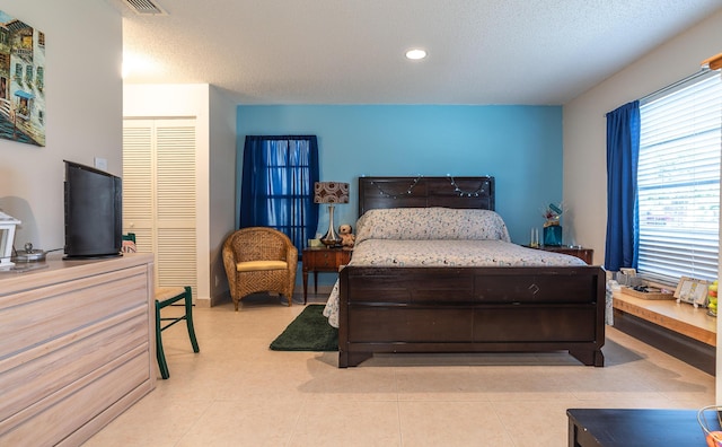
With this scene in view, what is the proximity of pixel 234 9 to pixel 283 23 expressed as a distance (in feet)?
1.16

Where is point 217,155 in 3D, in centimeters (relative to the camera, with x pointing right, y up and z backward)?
(-163, 78, -447)

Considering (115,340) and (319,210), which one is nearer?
(115,340)

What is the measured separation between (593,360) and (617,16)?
236 centimetres

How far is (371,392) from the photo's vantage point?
2.28 meters

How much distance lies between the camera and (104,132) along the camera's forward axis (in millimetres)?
2586

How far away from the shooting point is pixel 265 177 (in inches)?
196

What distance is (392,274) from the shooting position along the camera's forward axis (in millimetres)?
2633

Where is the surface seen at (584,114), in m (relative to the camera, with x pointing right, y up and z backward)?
(2.55, 1.24, -4.48)

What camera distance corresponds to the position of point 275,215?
4.99 m

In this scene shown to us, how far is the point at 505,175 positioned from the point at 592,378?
3.01m

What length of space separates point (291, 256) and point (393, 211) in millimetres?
1268

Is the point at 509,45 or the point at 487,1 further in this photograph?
the point at 509,45

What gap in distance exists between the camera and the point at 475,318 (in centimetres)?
261

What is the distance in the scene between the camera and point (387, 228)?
4383mm

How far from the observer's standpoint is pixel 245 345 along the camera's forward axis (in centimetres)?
308

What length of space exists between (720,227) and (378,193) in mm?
3569

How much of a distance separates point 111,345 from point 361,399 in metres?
1.30

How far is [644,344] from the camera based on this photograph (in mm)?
3111

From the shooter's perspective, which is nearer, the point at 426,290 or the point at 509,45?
the point at 426,290

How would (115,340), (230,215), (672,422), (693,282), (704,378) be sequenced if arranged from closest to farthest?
1. (672,422)
2. (115,340)
3. (704,378)
4. (693,282)
5. (230,215)

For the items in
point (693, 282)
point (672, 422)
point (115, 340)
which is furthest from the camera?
point (693, 282)

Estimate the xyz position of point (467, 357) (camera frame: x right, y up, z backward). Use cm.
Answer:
(77, -96, -283)
